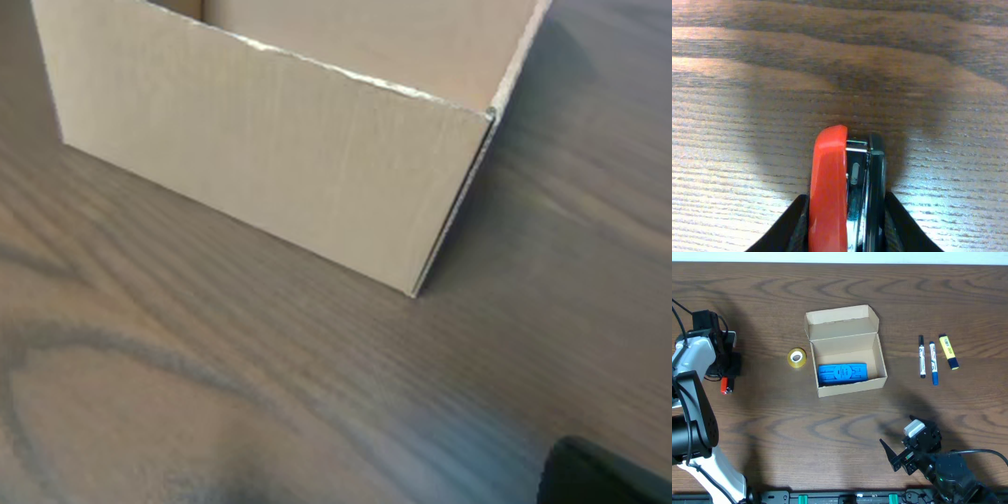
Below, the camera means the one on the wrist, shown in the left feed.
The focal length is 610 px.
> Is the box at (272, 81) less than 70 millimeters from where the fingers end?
No
